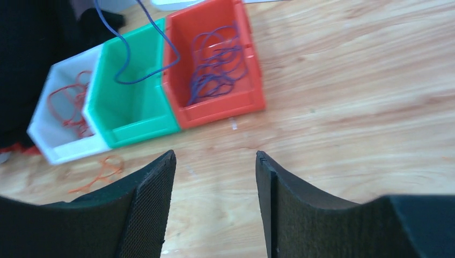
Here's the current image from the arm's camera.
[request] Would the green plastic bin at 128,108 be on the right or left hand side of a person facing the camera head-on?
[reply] Right
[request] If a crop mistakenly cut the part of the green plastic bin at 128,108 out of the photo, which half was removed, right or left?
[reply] Left
